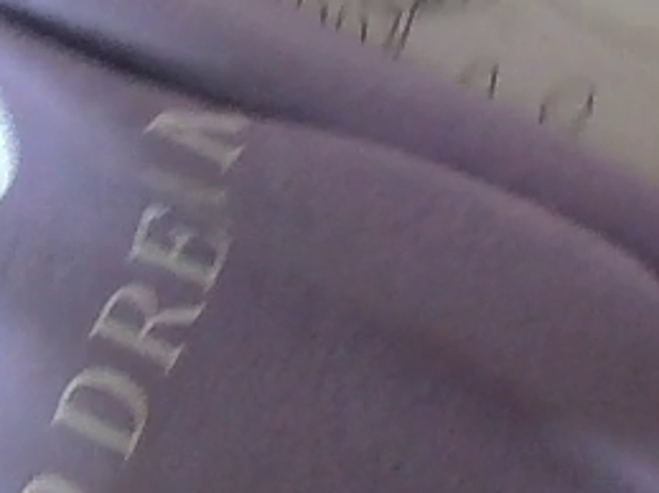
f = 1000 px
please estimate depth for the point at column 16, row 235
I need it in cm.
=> 10.5 cm
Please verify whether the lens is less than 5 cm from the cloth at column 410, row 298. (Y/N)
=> N
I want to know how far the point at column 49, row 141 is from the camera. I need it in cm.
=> 10.3 cm
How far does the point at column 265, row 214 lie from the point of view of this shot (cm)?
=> 9.7 cm
